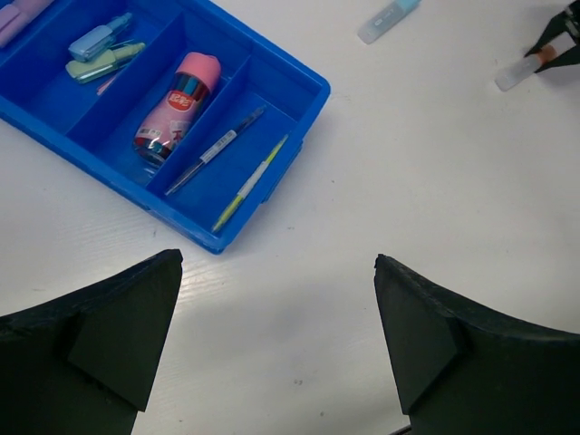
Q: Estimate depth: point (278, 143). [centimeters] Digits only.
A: 40.4
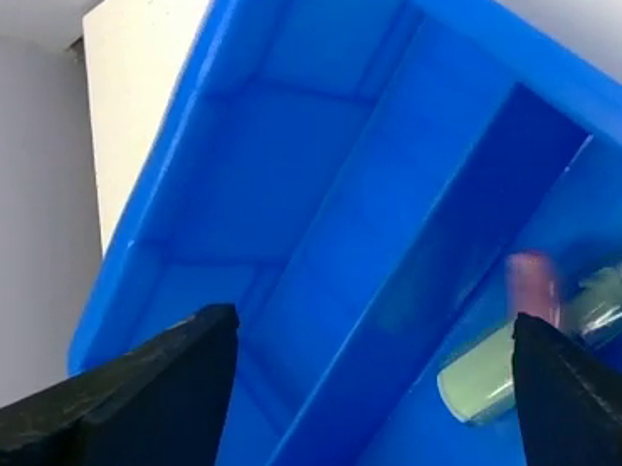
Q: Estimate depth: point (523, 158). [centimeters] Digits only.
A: 18.4
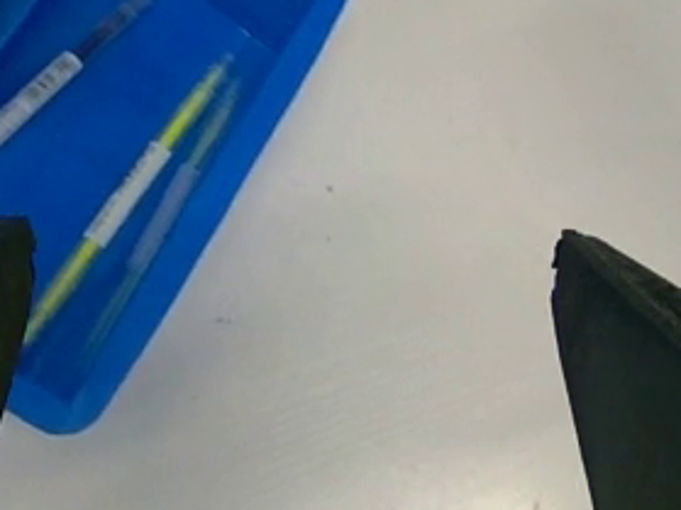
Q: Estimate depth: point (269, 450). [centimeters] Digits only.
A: 40.9
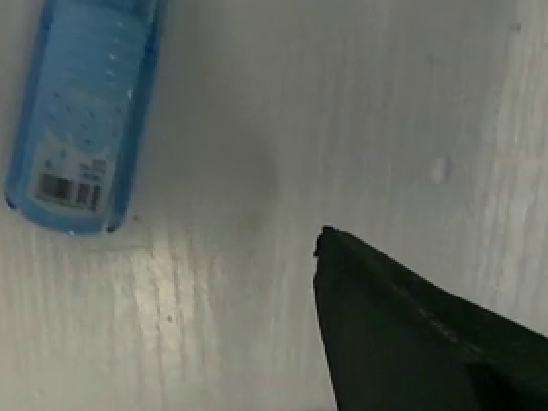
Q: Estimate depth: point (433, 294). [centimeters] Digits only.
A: 11.3
